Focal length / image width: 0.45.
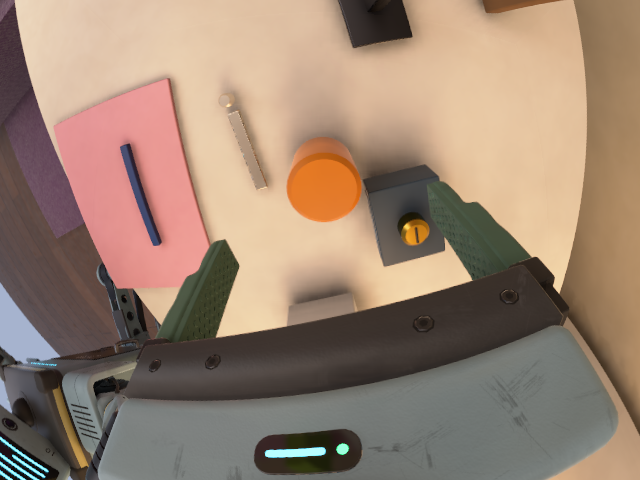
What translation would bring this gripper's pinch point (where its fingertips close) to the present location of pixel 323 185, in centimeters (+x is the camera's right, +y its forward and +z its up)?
(-0.1, 10.7, 4.3)

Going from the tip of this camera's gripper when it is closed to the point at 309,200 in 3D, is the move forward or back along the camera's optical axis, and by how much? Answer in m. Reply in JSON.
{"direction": "forward", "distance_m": 0.114}

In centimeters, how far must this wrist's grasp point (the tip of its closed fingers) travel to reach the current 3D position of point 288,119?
20.4

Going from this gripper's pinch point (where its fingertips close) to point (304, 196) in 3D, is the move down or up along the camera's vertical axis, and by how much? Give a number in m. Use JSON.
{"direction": "up", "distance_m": 0.033}

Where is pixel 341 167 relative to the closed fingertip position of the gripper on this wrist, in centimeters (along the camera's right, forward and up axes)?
(1.5, 9.8, 5.7)

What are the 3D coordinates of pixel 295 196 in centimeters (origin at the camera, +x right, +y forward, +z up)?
(-2.3, 26.5, 4.0)

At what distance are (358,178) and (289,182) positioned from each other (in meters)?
0.063

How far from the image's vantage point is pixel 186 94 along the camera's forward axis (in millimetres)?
284

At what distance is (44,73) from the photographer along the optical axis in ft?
0.774

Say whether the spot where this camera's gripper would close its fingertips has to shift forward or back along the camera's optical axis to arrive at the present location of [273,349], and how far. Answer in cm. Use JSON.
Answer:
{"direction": "back", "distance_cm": 8.9}

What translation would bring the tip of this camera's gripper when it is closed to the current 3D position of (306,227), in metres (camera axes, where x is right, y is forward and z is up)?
(-0.021, 0.226, 0.010)

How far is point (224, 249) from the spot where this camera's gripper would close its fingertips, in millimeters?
57

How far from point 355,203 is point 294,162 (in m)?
0.070

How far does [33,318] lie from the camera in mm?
1726

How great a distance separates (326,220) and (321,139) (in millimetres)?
91

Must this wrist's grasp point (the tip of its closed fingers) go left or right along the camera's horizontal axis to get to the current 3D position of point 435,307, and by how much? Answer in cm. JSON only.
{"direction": "right", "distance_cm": 2.2}

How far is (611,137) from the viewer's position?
559mm

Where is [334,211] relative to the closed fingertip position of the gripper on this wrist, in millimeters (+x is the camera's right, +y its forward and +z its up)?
(10, 120, 20)

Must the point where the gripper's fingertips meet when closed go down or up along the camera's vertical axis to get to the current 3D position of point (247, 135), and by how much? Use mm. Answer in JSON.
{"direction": "up", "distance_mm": 112}

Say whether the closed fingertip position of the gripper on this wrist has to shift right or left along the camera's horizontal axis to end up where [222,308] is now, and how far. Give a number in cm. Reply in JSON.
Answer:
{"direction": "left", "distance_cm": 5.1}
